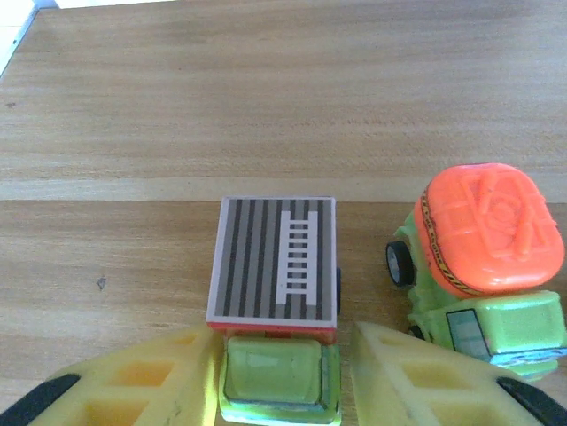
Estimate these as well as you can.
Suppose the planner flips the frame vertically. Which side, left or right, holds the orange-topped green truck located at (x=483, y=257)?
right
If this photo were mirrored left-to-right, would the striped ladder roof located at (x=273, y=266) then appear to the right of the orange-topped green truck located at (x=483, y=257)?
yes
